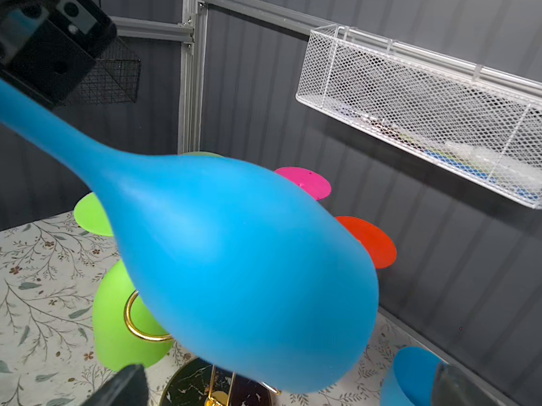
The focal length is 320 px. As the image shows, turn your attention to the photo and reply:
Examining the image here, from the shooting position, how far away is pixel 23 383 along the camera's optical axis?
45.5cm

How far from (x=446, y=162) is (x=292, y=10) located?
0.43 m

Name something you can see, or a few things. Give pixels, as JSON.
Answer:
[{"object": "blue wine glass", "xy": [237, 278]}]

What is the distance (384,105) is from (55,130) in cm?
45.5

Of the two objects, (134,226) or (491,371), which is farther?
(491,371)

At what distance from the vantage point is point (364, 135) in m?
0.62

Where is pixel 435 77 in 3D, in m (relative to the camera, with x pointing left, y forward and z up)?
(-0.219, 0.406, 0.157)

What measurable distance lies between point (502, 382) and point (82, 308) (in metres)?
0.77

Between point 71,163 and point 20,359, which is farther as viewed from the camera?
point 20,359

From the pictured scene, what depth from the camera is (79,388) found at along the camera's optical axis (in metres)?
0.46

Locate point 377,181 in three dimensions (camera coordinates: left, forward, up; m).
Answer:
(-0.217, 0.629, 0.040)

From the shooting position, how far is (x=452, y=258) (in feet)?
1.86

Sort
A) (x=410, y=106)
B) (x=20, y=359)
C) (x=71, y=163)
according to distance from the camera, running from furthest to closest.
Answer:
1. (x=20, y=359)
2. (x=410, y=106)
3. (x=71, y=163)

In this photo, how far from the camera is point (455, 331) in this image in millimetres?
602

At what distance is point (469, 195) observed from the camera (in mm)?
519

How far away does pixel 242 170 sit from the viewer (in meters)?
0.11

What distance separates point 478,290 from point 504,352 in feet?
0.38

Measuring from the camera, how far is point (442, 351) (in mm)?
613
